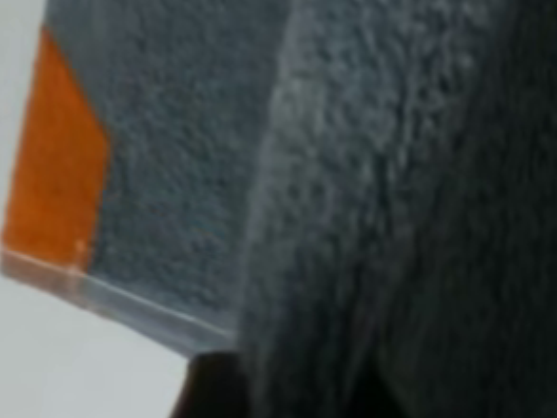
- lens-to-spot at (187,413) distance: 10.9 cm
- the spot at (42,394) depth (from camera): 22.3 cm
- the spot at (38,369) vs the spot at (310,409) nearer camera: The spot at (310,409)
